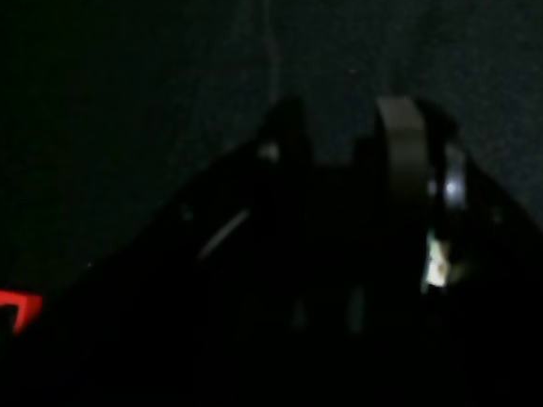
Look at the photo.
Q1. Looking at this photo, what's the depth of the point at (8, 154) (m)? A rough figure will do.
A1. 0.24 metres

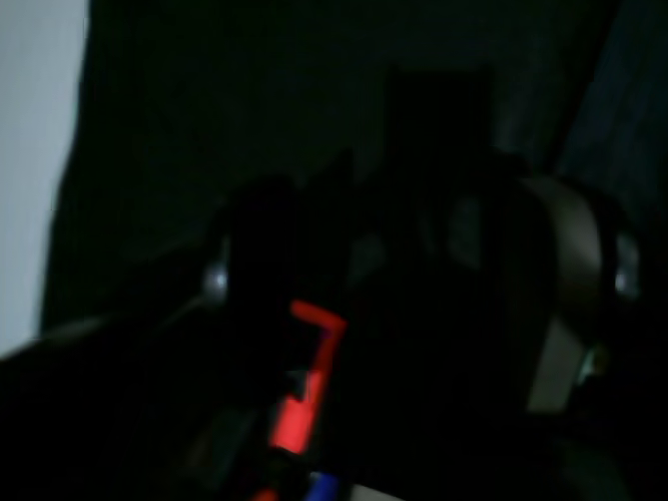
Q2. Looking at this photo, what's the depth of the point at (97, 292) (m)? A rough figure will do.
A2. 0.28 metres

